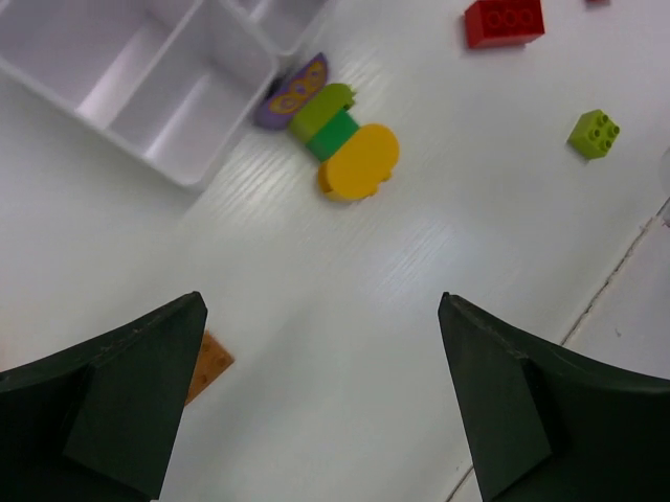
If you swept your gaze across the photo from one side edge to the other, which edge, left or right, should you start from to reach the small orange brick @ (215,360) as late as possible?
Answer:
Right.
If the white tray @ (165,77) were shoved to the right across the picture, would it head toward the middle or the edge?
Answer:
The middle.
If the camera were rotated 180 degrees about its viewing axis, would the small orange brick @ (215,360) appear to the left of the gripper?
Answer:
No.
